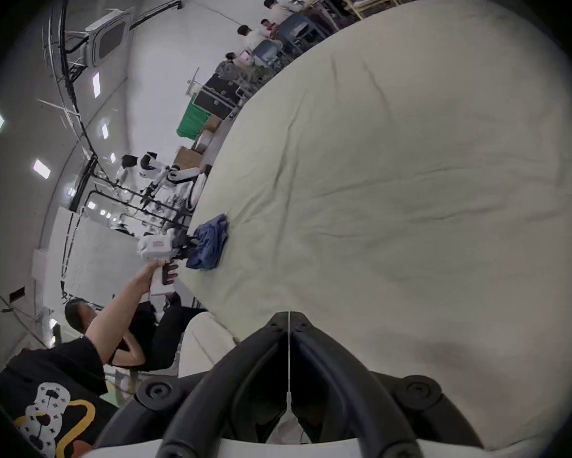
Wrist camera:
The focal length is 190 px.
**Distance of the surface at (370, 147) from the lens?**
29.7 cm

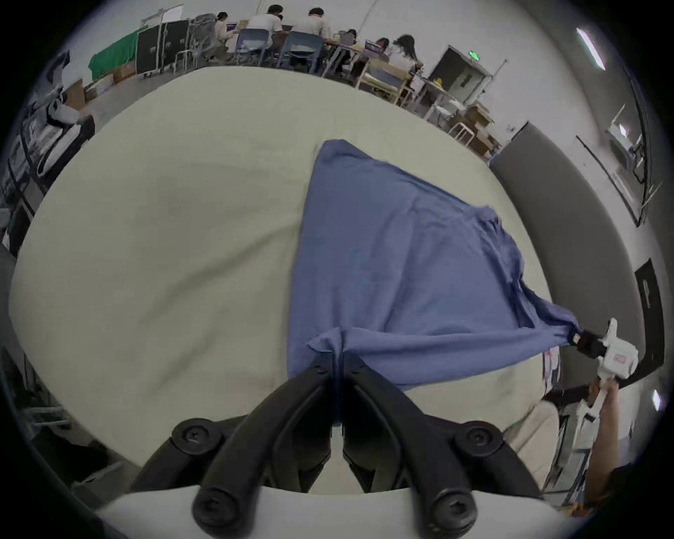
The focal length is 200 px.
**Distance of the surface at (258, 234) from the lens?**
23.9 cm

